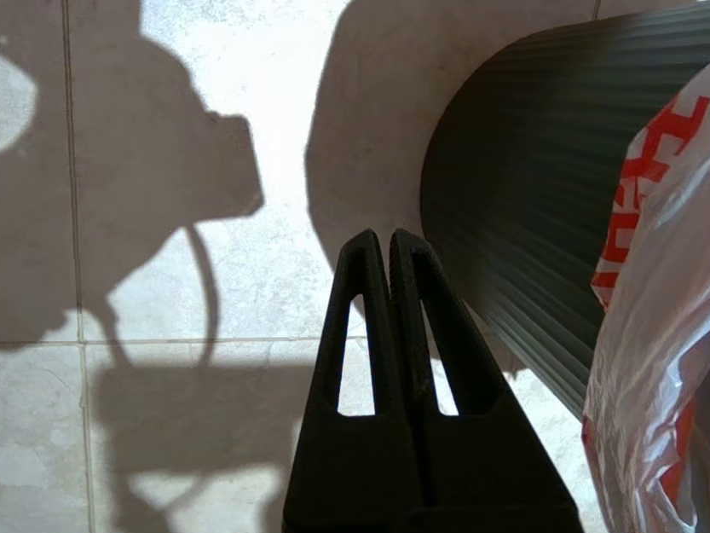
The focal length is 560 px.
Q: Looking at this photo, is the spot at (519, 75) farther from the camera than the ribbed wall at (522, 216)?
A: yes
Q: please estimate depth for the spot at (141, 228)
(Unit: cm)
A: around 32.1 centimeters
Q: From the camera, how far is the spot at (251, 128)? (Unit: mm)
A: around 319 millimeters
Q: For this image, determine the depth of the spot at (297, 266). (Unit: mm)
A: around 356 millimeters
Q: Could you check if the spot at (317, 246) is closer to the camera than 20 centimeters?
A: no
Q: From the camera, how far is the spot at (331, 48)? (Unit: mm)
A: around 317 millimeters
